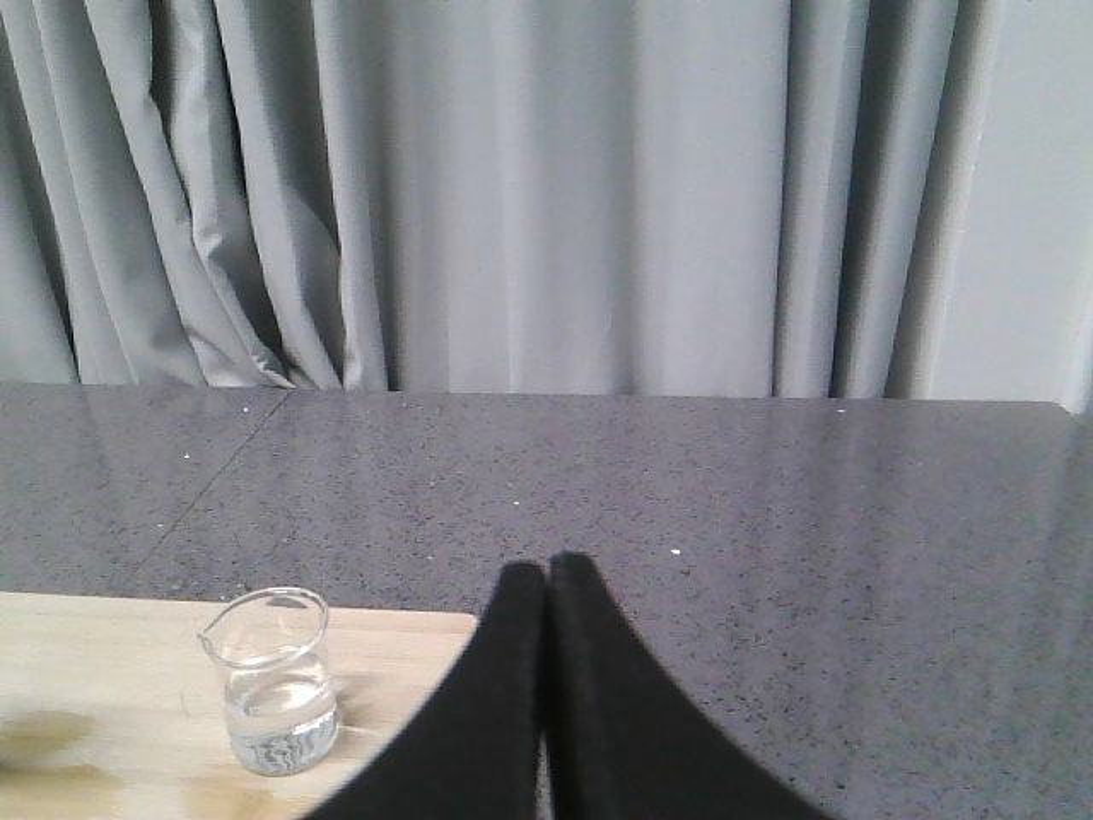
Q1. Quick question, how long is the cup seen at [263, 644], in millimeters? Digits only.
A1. 76

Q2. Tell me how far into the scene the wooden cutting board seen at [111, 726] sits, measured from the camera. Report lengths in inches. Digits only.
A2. 14.7

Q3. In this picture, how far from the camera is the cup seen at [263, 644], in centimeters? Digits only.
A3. 35.7

